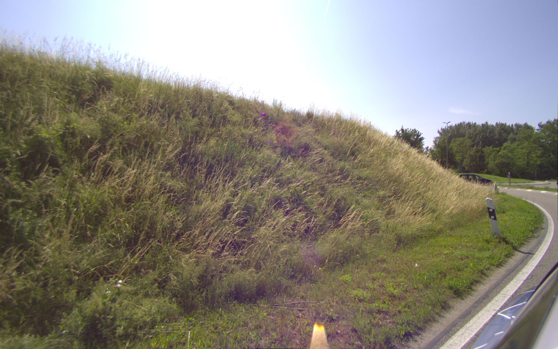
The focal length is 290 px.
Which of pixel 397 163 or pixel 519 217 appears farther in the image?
pixel 397 163

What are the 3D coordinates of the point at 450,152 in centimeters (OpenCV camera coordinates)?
(3953, -405, 6509)

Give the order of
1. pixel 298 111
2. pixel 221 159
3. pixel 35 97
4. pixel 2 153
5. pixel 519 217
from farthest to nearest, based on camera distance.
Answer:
pixel 298 111 > pixel 519 217 > pixel 221 159 > pixel 35 97 > pixel 2 153

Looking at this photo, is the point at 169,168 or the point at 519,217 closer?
the point at 169,168

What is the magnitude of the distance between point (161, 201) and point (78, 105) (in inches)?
147

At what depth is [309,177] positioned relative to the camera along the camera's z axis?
325 inches

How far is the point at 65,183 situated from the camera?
467 cm

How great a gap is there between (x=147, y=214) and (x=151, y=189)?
36.2 inches

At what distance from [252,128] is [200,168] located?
312cm

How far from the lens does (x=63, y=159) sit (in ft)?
17.3

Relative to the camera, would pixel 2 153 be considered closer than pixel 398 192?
Yes

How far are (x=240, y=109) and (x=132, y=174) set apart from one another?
5.64 m

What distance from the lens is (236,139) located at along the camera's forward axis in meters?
8.50

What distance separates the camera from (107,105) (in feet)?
20.8

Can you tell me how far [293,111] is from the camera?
518 inches

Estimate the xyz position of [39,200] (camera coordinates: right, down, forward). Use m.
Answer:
(-3.61, 0.43, 4.42)

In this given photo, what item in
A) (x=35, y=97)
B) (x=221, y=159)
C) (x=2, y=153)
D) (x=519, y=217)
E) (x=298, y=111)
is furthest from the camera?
(x=298, y=111)

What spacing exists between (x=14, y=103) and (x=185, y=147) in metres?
3.24

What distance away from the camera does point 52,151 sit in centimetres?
498

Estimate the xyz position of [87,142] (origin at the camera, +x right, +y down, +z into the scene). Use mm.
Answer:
(-3798, -547, 5842)

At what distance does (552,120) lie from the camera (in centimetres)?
6904

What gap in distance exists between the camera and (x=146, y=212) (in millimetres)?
4815

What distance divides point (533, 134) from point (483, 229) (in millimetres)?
85324
